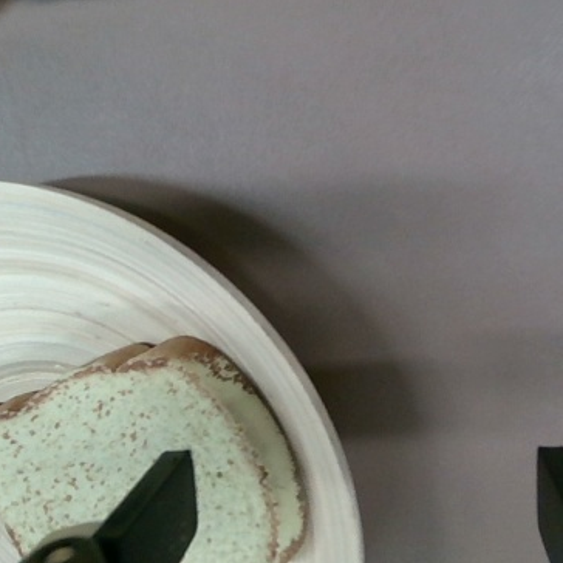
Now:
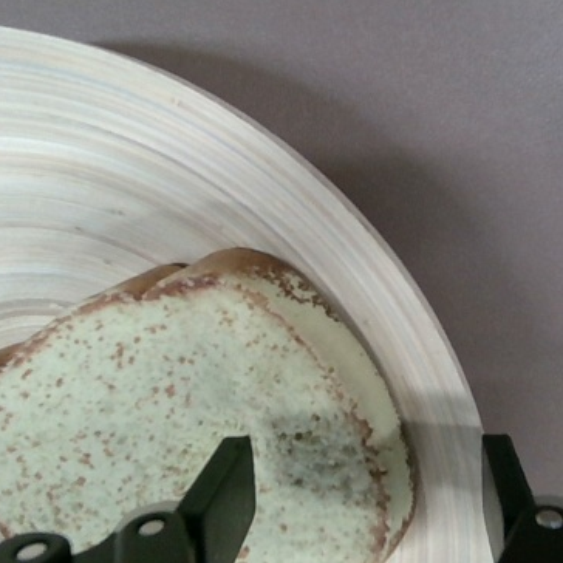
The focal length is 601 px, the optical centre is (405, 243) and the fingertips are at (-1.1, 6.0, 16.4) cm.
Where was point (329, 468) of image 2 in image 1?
[239, 499]
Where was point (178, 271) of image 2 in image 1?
[143, 352]
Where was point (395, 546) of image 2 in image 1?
[288, 559]
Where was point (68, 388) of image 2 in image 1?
[63, 430]
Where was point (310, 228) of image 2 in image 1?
[232, 328]
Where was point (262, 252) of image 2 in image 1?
[202, 341]
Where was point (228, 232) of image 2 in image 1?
[180, 325]
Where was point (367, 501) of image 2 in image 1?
[264, 524]
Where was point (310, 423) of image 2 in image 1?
[226, 465]
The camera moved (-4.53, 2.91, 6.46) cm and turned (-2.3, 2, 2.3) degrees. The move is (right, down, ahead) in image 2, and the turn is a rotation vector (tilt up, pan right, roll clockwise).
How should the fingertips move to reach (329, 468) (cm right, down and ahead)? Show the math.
In image 1: (239, 499)
Lens distortion: small
Corrected for the turn = (239, 499) rotated by (2.3, -2, -2.3) degrees = (229, 480)
Disparity in x = 229 - 329 = -100 px
Pixels from centre = 229 - 405 = -176 px
Depth = (focal length × move right - pixels from centre × move ahead) / disparity = (601 × (-4.53) - (-176) × 6.46) / (-100) = (-2722.53 - (-1136.96)) / (-100) = -1585.57 / (-100) = 15.9 cm
Right of the camera = (x - centre x) × depth / focal length = (329 - 405) × 15.9 / 601 = -2.0 cm
Down from the camera = (y - centre y) × depth / focal length = (468 - 243) × 15.9 / 601 = 6.0 cm
From the fingertips = (right, down, depth) - fingertips = (-2.0, 6.0, 15.9) - (-1.1, 6.0, 16.4) = (-0.9, 0.0, -0.5) cm
Is that point where the fingertips would close? yes
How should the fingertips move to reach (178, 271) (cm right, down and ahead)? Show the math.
In image 1: (143, 352)
Lens distortion: small
Corrected for the turn = (143, 352) rotated by (2.3, -2, -2.3) degrees = (124, 340)
Disparity in y = 340 - 271 = 69 px
Pixels from centre = 340 - 243 = 97 px
Depth = (focal length × move down - pixels from centre × move ahead) / disparity = (601 × 2.91 - 97 × 6.46) / 69 = (1748.91 - 626.62) / 69 = 1122.29 / 69 = 16.3 cm
Right of the camera = (x - centre x) × depth / focal length = (178 - 405) × 16.3 / 601 = -6.2 cm
Down from the camera = (y - centre y) × depth / focal length = (271 - 243) × 16.3 / 601 = 0.8 cm
From the fingertips = (right, down, depth) - fingertips = (-6.2, 0.8, 16.3) - (-1.1, 6.0, 16.4) = (-5.1, -5.2, -0.1) cm
Is that point where the fingertips would close? no
